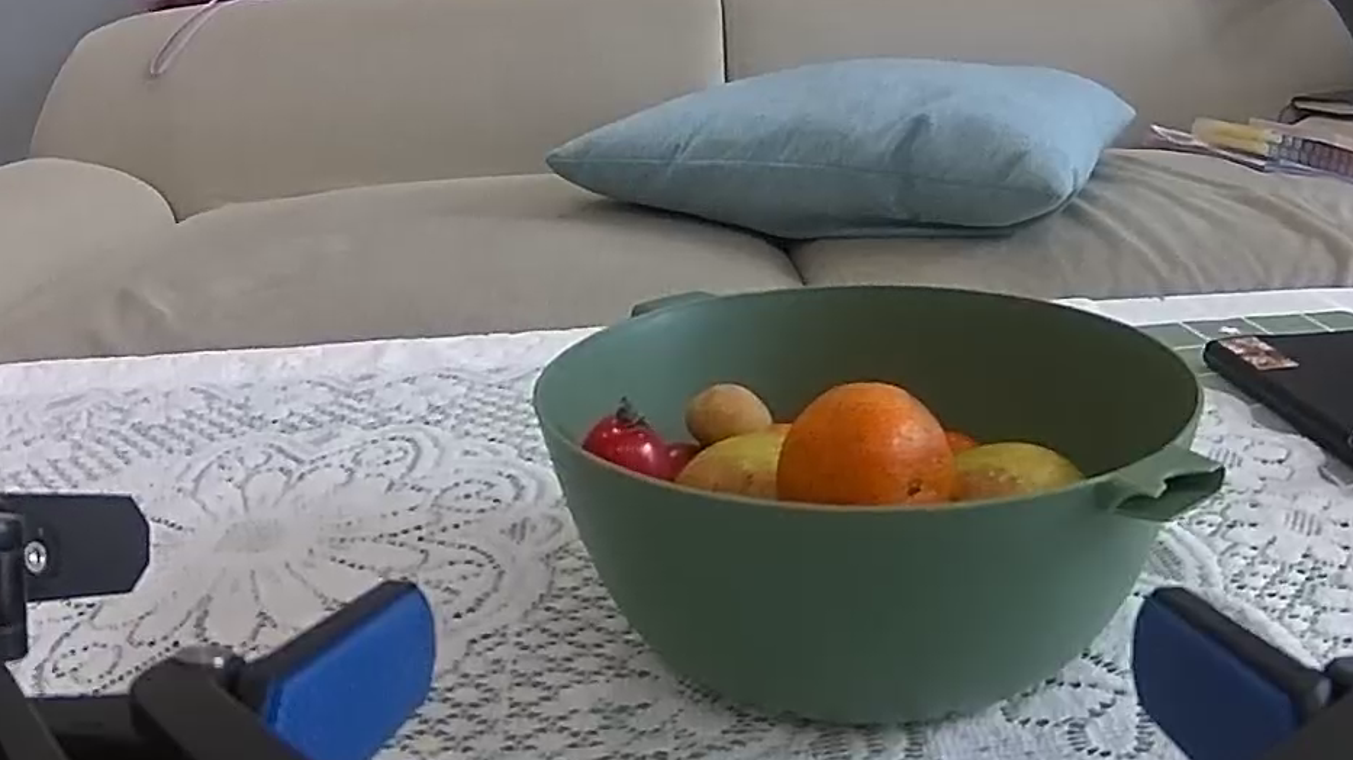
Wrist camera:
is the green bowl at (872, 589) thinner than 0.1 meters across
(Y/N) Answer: N
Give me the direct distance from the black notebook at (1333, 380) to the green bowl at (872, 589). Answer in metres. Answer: 0.365
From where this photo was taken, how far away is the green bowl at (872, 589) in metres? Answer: 0.239
